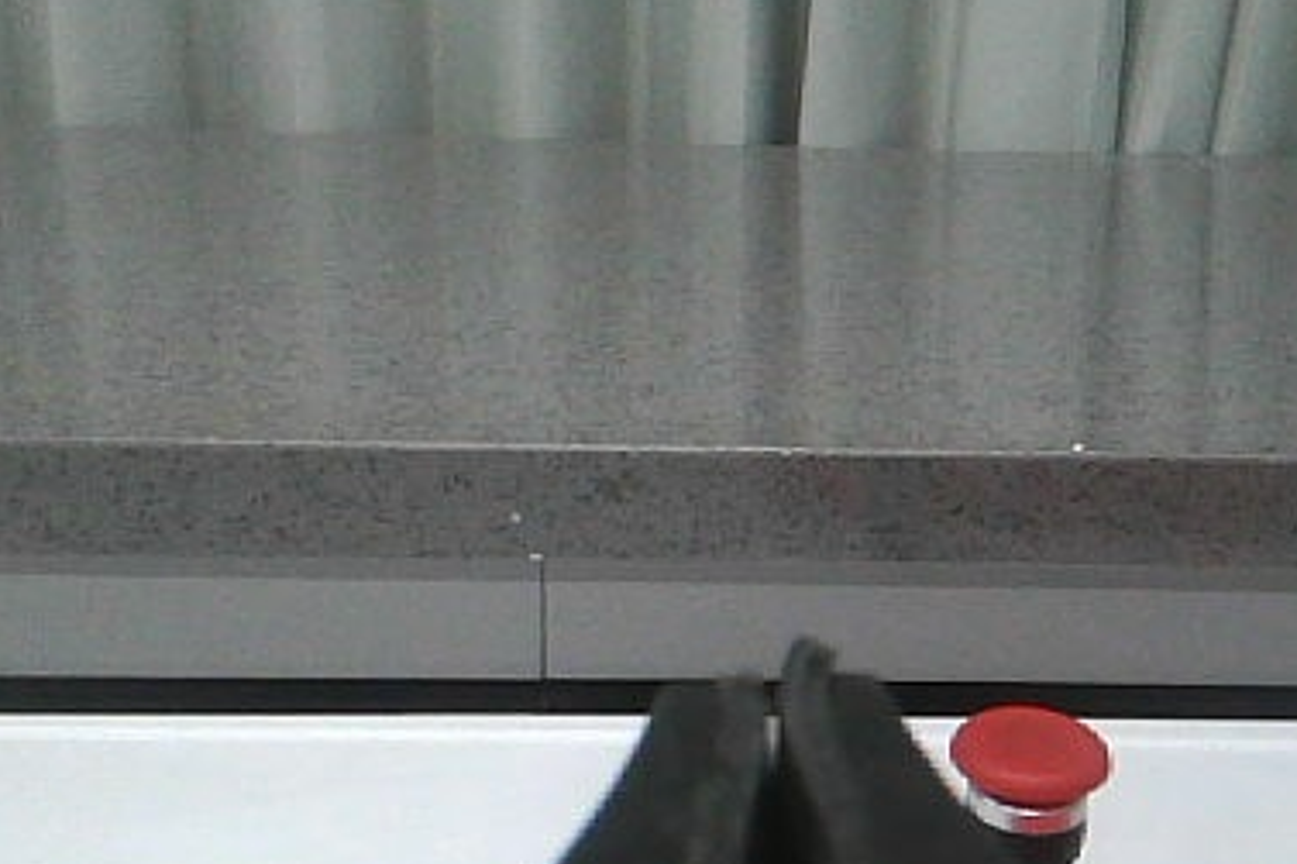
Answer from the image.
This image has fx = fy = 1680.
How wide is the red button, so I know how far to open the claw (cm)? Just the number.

3.7

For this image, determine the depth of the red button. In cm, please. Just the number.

40.7

